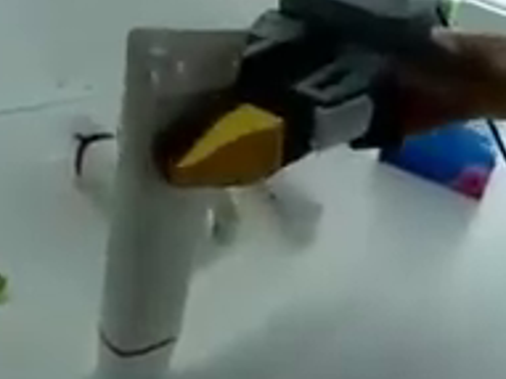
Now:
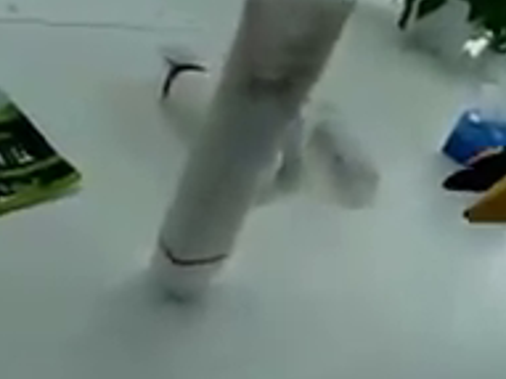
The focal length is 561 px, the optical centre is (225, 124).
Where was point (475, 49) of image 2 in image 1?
hidden
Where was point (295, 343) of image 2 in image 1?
out of view
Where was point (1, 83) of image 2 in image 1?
out of view
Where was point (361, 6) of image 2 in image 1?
hidden
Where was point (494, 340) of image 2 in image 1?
[481, 342]
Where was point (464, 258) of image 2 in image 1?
[428, 266]
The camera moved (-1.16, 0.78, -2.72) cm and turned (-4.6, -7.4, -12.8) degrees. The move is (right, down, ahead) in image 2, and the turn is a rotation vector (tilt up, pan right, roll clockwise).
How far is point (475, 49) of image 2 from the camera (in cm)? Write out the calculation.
Match in image 1: hidden, so can't triangulate
Depth: about 107.9 cm
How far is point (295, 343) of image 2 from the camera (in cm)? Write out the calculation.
Match in image 1: out of view, so can't triangulate
Depth: about 31.3 cm
